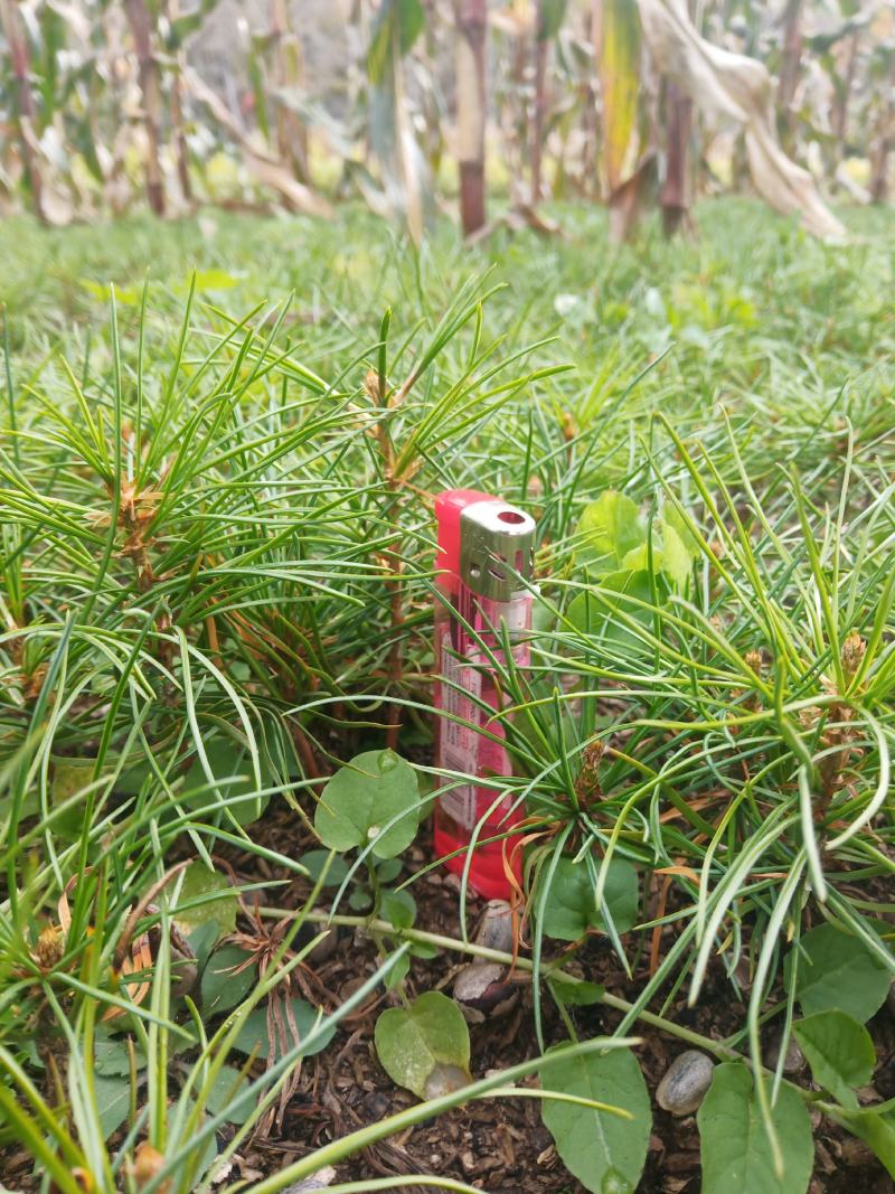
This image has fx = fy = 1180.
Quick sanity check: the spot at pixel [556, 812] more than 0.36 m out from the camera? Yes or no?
No.
